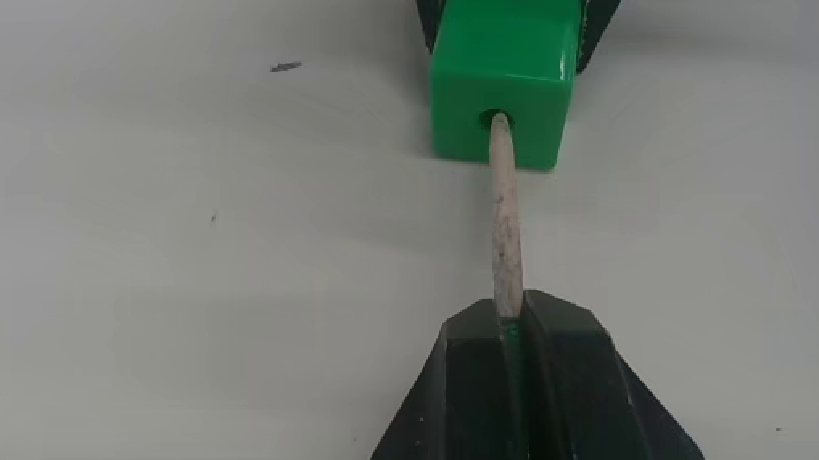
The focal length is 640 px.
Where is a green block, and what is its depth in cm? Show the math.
Position in the image: (506, 50)
Endpoints: (433, 61), (573, 79)
Size in pixels = sqrt((573 - 433)^2 + (79 - 61)^2) = 141 px
Actual size ≈ 2.7 cm
Distance from the camera = focal length * actual size / size in pixels = 640 * 2.7 / 141 = 12.3 cm
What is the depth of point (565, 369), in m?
0.07
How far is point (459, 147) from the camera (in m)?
0.14
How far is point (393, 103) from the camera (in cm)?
14.4
